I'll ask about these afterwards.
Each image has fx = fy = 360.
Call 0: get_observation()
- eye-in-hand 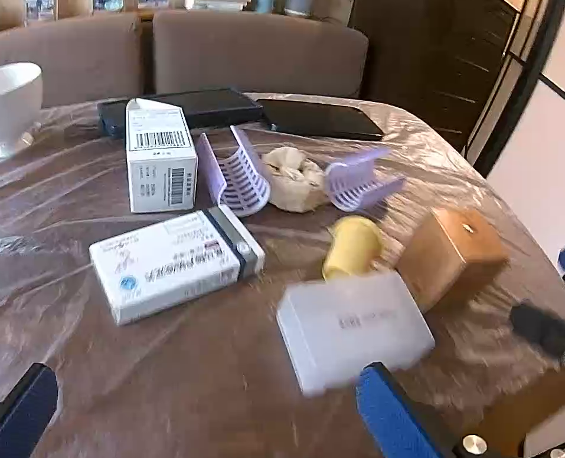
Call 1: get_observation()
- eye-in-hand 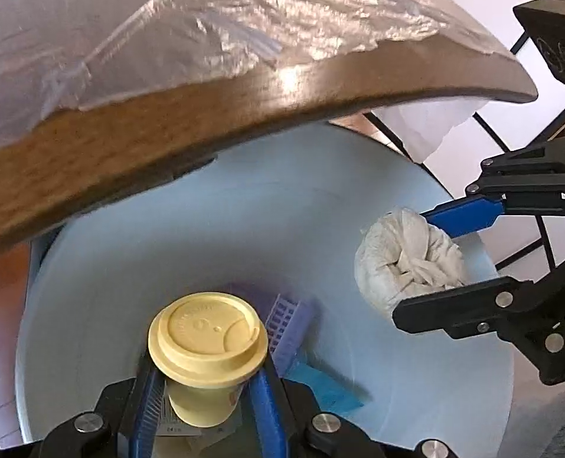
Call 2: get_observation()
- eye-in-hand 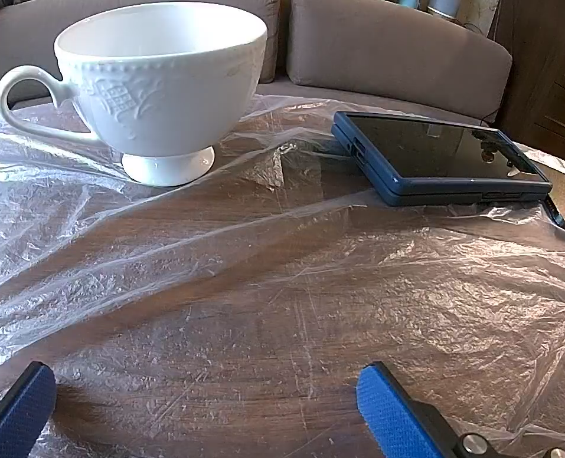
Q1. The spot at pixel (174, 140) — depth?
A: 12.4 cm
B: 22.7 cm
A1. A: 12.4 cm

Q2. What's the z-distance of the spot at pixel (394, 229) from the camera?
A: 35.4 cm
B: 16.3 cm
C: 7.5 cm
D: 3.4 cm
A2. B: 16.3 cm

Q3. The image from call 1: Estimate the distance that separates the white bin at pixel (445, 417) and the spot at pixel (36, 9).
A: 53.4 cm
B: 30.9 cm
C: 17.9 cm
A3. B: 30.9 cm

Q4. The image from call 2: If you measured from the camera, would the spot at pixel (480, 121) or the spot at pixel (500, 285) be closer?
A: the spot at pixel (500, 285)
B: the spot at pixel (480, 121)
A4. A: the spot at pixel (500, 285)

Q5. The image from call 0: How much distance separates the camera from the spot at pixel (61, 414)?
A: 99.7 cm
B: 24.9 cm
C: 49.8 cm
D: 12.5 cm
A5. D: 12.5 cm

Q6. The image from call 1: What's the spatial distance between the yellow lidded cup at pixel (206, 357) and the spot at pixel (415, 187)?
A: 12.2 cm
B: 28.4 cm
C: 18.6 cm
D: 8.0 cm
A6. C: 18.6 cm

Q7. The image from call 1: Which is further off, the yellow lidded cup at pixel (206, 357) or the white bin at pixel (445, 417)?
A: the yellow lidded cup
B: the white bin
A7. B: the white bin

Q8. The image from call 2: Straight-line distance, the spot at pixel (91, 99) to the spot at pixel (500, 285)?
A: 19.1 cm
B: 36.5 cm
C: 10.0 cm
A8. A: 19.1 cm

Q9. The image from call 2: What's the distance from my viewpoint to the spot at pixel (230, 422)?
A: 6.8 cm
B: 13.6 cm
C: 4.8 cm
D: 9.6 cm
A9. D: 9.6 cm

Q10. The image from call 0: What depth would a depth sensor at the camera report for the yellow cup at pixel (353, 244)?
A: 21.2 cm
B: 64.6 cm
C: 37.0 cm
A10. A: 21.2 cm

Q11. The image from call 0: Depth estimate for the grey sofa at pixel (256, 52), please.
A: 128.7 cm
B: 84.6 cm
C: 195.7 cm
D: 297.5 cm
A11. A: 128.7 cm

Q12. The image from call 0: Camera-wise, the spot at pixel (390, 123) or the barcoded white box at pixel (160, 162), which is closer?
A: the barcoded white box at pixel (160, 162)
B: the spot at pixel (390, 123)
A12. A: the barcoded white box at pixel (160, 162)

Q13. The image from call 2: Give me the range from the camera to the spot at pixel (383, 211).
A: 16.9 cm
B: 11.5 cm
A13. A: 16.9 cm

